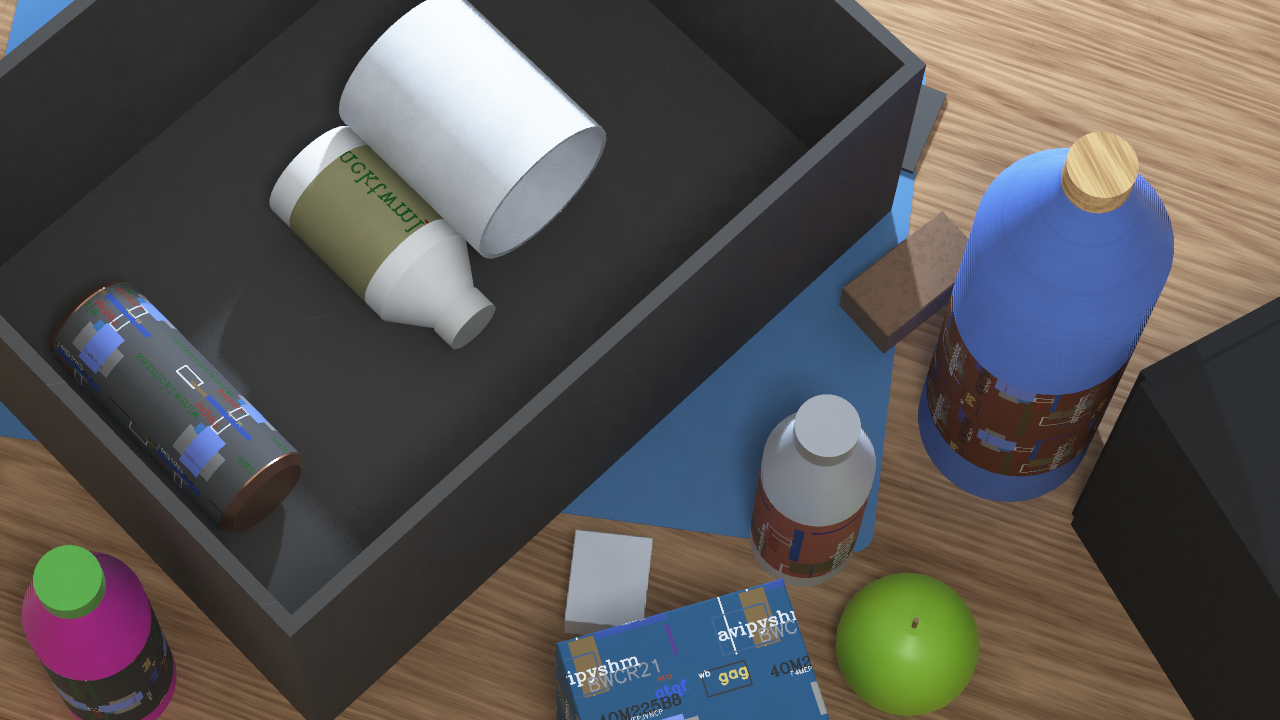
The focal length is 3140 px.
### Tell me the distance between the camera and the spot at pixel (x=120, y=505).
~1.50 m

### What's the range from the camera to the bottle at pixel (x=381, y=237)?
~1.55 m

### What's the depth to the mug at pixel (x=471, y=125)?
~1.52 m

### Depth to the spot at pixel (x=332, y=363), please.
~1.59 m

### From the camera, how far is the spot at pixel (x=762, y=161)?
~1.63 m

### Is the gap between the camera and the can at pixel (x=176, y=406) smaller than 1 m? Answer yes or no.
no

